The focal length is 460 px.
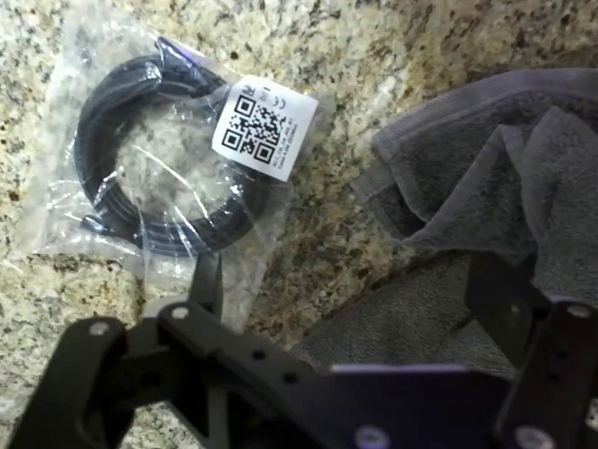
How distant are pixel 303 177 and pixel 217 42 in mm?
103

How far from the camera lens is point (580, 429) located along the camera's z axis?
7.5 cm

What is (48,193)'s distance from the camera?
315 mm

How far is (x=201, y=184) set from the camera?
0.310 metres

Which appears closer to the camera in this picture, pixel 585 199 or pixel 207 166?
pixel 585 199

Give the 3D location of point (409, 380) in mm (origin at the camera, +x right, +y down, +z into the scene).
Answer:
(23, 32, 96)

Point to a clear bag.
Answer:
[166, 164]

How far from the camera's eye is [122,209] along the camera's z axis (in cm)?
31.5

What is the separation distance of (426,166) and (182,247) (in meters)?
0.174

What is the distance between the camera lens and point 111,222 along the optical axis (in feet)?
1.045

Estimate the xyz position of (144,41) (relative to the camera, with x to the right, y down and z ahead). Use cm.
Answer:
(-10.0, -11.8, 28.8)

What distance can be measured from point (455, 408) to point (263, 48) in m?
0.255

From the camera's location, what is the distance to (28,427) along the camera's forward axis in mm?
75

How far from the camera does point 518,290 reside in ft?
0.449

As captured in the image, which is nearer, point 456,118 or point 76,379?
point 76,379

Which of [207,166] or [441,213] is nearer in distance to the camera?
[441,213]

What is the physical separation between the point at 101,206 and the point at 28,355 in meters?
0.143

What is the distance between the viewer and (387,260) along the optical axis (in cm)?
32.7
